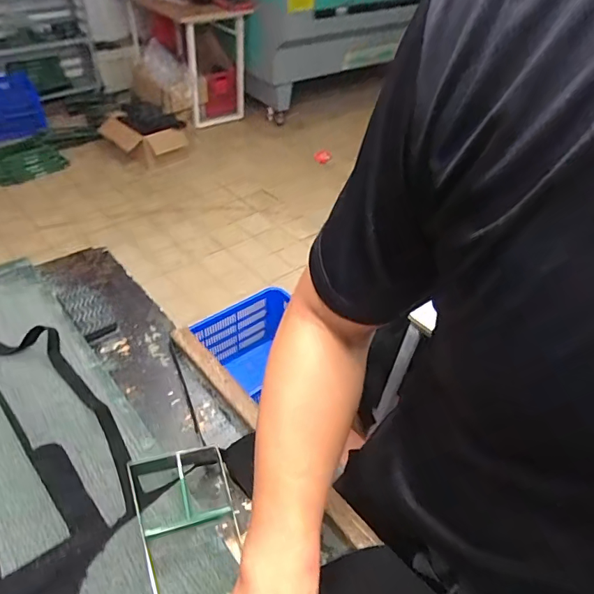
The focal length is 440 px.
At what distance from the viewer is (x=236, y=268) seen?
2546 millimetres

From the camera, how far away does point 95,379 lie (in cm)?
57.3

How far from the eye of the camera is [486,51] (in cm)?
21.0

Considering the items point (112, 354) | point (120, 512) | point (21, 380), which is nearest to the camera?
point (120, 512)

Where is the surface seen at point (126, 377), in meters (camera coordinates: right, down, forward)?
(-0.248, 0.118, 0.611)

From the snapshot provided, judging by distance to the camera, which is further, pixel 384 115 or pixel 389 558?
pixel 389 558

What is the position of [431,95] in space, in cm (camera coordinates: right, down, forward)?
(6.0, -8.9, 23.1)

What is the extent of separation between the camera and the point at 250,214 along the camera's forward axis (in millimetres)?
2930

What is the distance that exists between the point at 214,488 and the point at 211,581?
0.12 m

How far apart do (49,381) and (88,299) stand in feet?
0.57

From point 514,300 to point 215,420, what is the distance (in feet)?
1.45

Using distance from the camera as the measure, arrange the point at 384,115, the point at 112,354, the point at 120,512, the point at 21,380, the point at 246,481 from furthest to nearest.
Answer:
the point at 112,354, the point at 21,380, the point at 246,481, the point at 120,512, the point at 384,115

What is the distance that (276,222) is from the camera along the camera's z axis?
2839 millimetres

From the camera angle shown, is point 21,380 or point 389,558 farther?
point 21,380

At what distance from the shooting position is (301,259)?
2.59 meters

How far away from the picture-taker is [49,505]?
1.439ft

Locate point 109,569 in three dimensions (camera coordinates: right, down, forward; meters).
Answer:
(-0.191, 0.276, 0.394)

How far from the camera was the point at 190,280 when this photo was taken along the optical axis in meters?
2.45

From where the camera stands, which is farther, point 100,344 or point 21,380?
point 100,344

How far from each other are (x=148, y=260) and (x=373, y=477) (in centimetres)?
227.3

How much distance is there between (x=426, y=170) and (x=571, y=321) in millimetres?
96

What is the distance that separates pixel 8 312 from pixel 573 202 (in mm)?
729

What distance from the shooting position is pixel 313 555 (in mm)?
301
